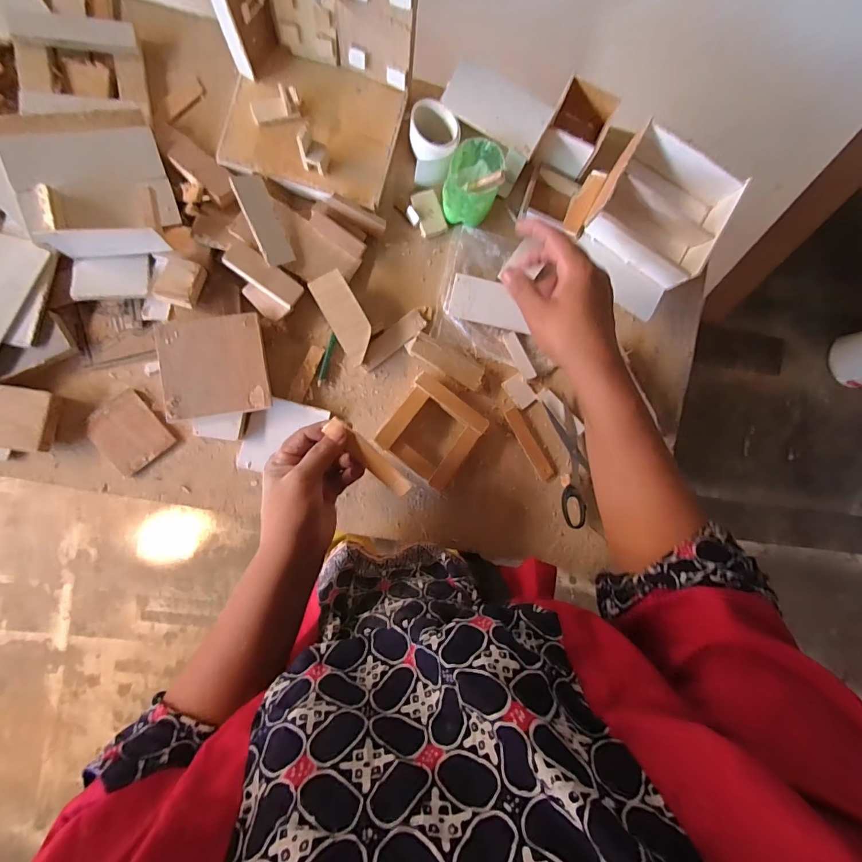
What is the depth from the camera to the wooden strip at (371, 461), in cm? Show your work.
Edges: (327, 421), (408, 491)
True span parallel to the image plane ≈ 10.0 cm
Span in the image = sqrt((408 - 327)^2 + (491 - 421)^2) = 107 px
Focal length ≈ 410 px
Distance = focal length * true span / span in the image = 410 * 10.0 / 107 = 38.3 cm
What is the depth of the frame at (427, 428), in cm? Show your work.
Edges: (398, 406), (466, 460)
True span parallel to the image plane ≈ 9.8 cm
Span in the image = sqrt((466 - 398)^2 + (460 - 406)^2) = 87 px
Distance = focal length * true span / span in the image = 410 * 9.8 / 87 = 46.2 cm
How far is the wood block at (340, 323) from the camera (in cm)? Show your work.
Edges: (317, 278), (363, 361)
True span parallel to the image plane ≈ 10.5 cm
Span in the image = sqrt((363 - 317)^2 + (361 - 278)^2) = 95 px
Distance = focal length * true span / span in the image = 410 * 10.5 / 95 = 45.3 cm
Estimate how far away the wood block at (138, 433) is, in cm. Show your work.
Edges: (102, 403), (153, 462)
True span parallel to the image plane ≈ 8.1 cm
Span in the image = sqrt((153 - 102)^2 + (462 - 403)^2) = 78 px
Distance = focal length * true span / span in the image = 410 * 8.1 / 78 = 42.6 cm
